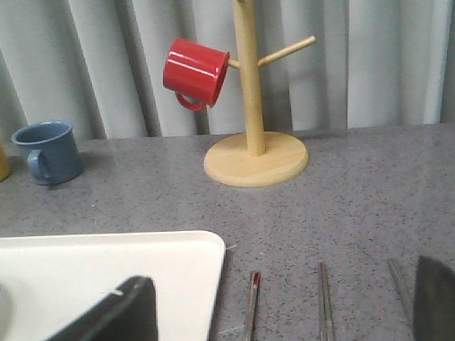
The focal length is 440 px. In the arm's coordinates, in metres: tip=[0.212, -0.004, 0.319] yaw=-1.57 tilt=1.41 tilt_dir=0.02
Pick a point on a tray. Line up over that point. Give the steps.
Tray: at (52, 278)
Going straight down, the gripper lands: below the image
Offset right in the image ≈ -0.250 m
Offset up in the image ≈ 0.245 m
Image right, in the arm's axes = (cos(yaw), sin(yaw)) = (cos(-1.57), sin(-1.57)) = (0.001, -1.000)
Image up, in the arm's axes = (-sin(yaw), cos(yaw)) = (1.000, 0.001)
Move = offset right · image right + offset up · image up = -0.250 · (0.001, -1.000) + 0.245 · (1.000, 0.001) = (0.245, 0.250) m
Goal = tip + move = (0.212, -0.004) + (0.245, 0.250) = (0.457, 0.246) m
Length of the move = √(0.245² + 0.250²) = 0.350 m
Already lined up (within 0.02 m)? 0.350 ≥ 0.02, so no
